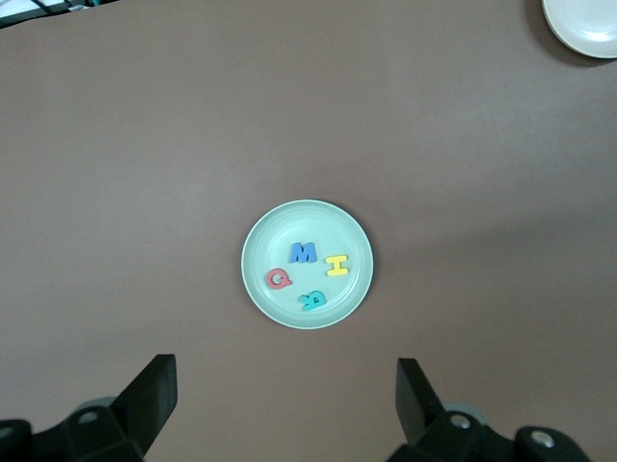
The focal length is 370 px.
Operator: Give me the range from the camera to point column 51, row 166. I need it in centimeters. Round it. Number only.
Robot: 58
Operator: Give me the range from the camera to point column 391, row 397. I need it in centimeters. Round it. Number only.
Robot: 61
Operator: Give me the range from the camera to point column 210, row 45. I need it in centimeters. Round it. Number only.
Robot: 56
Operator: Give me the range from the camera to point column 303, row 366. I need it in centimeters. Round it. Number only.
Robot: 61
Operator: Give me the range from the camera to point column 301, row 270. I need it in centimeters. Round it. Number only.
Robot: 59
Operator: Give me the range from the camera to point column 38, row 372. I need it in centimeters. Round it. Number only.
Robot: 62
